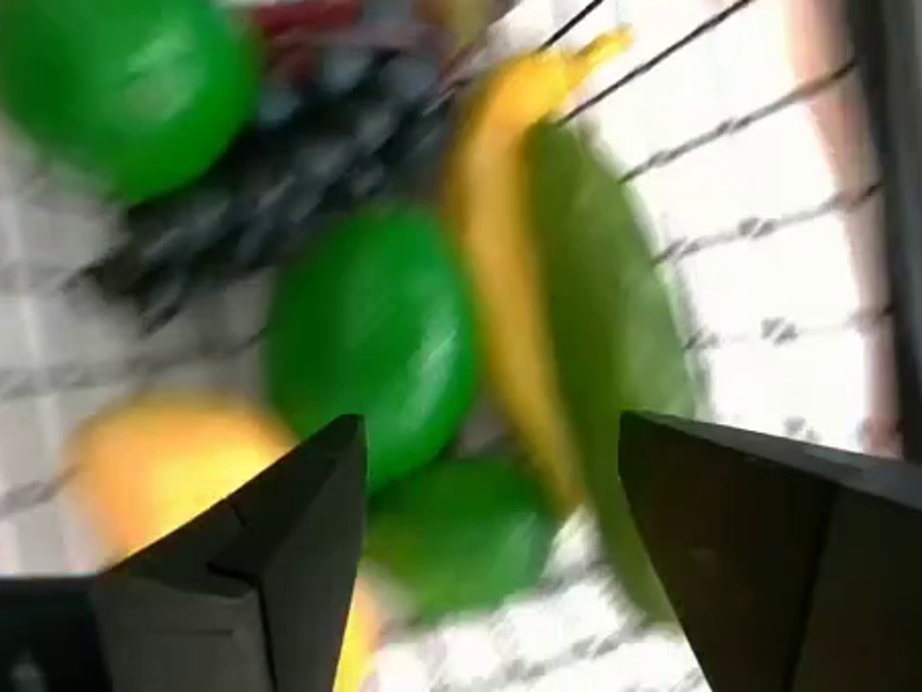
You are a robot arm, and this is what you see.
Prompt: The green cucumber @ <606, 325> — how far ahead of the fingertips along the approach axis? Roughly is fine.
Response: Looks like 7 centimetres.

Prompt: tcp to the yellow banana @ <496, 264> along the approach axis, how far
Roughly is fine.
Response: I'd say 8 centimetres.

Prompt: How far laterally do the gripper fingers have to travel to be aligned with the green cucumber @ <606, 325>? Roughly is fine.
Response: Best guess: 4 centimetres to the right.

